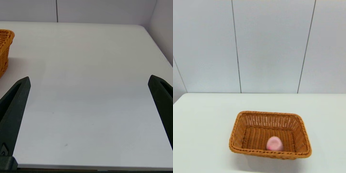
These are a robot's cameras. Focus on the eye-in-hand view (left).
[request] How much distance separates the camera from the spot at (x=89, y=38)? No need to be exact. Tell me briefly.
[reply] 53 cm, roughly.
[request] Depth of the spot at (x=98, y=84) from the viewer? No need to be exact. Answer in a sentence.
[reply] The camera is 36 cm from the spot at (x=98, y=84).
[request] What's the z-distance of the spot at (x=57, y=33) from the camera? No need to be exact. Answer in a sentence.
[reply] I'd estimate 53 cm.
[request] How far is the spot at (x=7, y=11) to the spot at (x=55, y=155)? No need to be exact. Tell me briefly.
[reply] Best guess: 58 cm.
